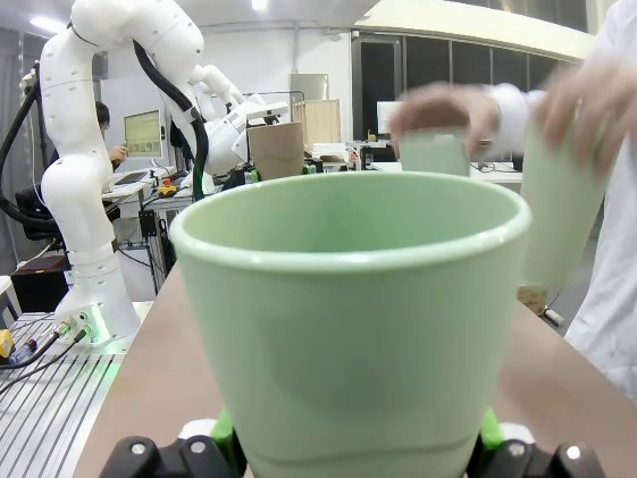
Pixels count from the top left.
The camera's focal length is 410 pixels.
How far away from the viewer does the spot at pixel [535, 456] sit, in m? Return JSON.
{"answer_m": 0.088}
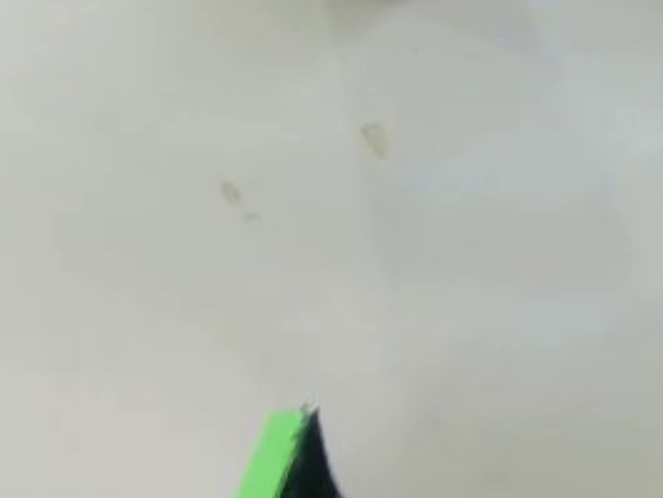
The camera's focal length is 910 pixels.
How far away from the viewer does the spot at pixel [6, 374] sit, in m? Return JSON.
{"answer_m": 0.372}
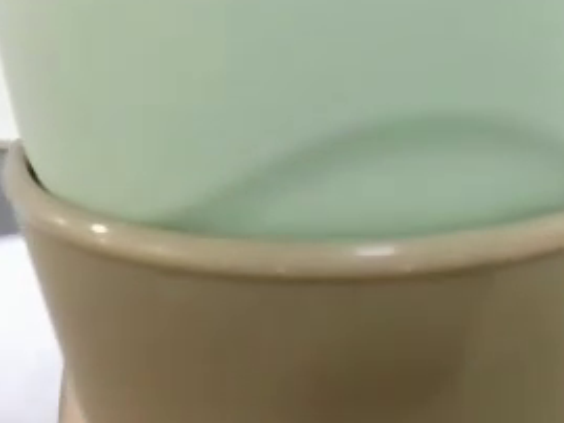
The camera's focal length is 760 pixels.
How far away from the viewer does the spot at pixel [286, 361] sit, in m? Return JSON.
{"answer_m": 0.062}
